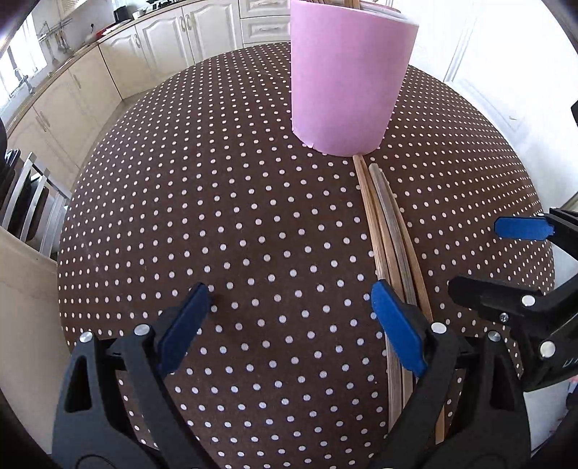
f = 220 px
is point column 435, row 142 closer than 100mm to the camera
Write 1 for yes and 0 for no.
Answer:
0
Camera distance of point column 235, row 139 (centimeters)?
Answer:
Its depth is about 16.7cm.
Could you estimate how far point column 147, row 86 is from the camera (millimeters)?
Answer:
1358mm or so.
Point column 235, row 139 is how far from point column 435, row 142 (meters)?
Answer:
Estimated: 0.185m.
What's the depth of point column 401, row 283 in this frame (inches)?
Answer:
I'd estimate 4.5in.
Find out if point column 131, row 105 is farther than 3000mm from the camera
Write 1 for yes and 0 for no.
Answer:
0
